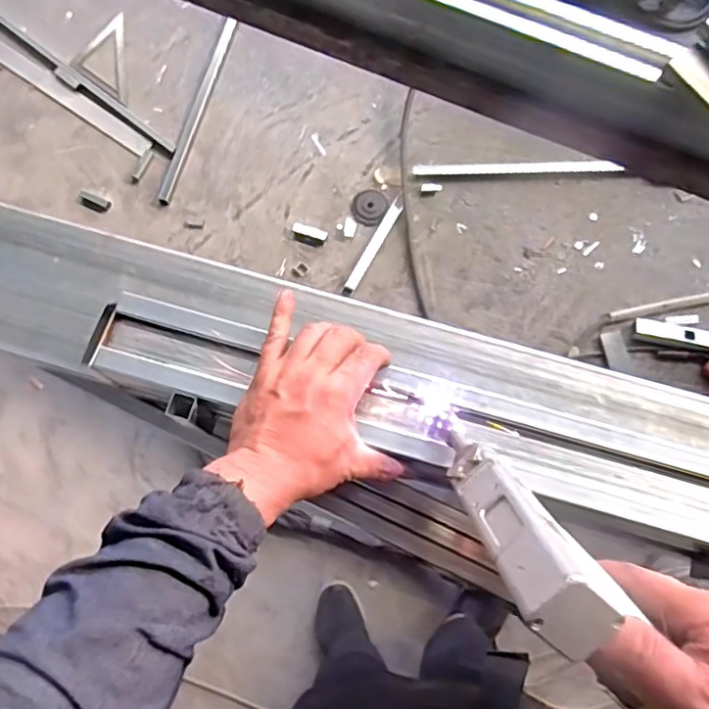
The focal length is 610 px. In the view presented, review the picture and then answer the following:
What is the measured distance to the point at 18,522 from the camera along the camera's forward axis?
1.381 meters

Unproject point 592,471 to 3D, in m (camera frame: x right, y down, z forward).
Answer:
(0.191, 0.094, 0.490)

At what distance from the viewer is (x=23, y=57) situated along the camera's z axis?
158.4cm

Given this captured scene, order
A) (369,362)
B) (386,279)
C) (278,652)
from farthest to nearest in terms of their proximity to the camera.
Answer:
(386,279), (278,652), (369,362)

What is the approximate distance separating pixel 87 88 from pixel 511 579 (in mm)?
1687

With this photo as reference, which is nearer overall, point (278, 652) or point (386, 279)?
point (278, 652)

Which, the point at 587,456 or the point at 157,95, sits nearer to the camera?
the point at 587,456

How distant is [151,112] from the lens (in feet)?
5.100

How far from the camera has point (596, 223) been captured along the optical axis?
148.8cm

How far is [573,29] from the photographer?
0.723 meters

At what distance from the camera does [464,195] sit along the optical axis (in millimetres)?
1536

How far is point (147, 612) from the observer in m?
0.365

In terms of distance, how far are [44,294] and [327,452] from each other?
0.360 metres

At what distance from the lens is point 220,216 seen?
151.5cm

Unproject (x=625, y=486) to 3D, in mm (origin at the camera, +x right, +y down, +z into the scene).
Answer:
(213, 104, 481)

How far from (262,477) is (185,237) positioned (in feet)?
3.907

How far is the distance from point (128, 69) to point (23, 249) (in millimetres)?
1180

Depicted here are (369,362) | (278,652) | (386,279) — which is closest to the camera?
(369,362)

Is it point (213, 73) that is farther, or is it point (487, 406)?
point (213, 73)

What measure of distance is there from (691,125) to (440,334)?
419 millimetres

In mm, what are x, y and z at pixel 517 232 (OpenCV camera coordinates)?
(402, -300, 1502)

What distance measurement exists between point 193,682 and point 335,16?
1.264 metres

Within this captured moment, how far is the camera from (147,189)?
151.6 cm
